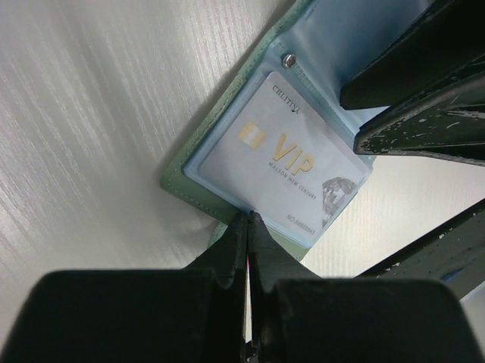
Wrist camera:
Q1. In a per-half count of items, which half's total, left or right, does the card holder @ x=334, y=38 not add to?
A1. left

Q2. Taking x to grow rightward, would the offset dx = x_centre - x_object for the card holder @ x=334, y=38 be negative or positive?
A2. negative

